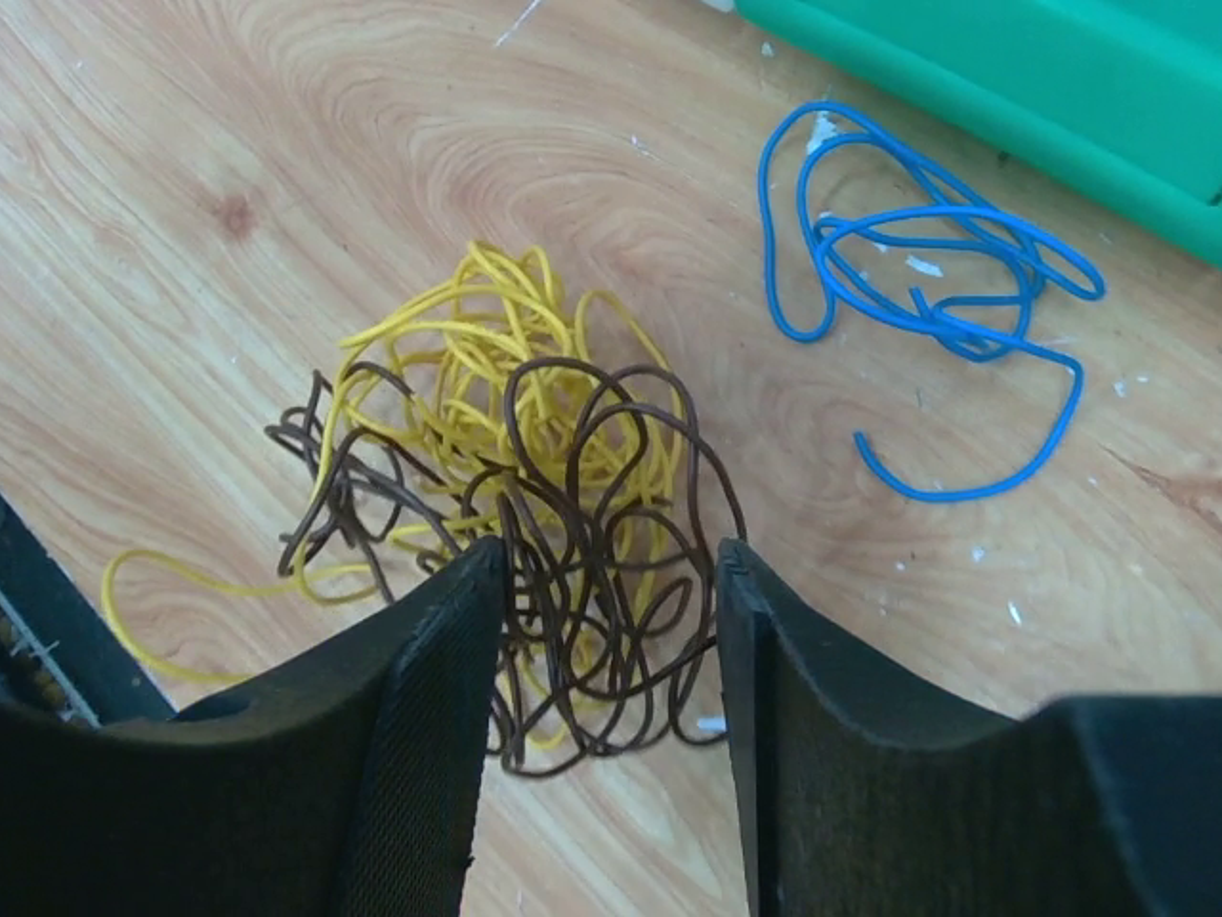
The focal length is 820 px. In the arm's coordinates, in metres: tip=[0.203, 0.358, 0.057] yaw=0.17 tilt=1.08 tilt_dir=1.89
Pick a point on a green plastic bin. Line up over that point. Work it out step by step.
Green plastic bin: at (1217, 113)
Going straight down, the gripper lands at: (670, 572)
Offset right in the image ≈ 0.106 m
Offset up in the image ≈ 0.072 m
Image right, in the arm's axes = (cos(yaw), sin(yaw)) = (cos(0.17), sin(0.17)) = (0.986, 0.169)
Image up, in the arm's axes = (-sin(yaw), cos(yaw)) = (-0.169, 0.986)
Move = offset right · image right + offset up · image up = 0.106 · (0.986, 0.169) + 0.072 · (-0.169, 0.986) = (0.092, 0.089) m
New position = tip + move = (0.203, 0.358) + (0.092, 0.089) = (0.295, 0.447) m
Distance to move = √(0.092² + 0.089²) = 0.128 m
Lined up before moving (within 0.02 m)? 0.128 ≥ 0.02, so no
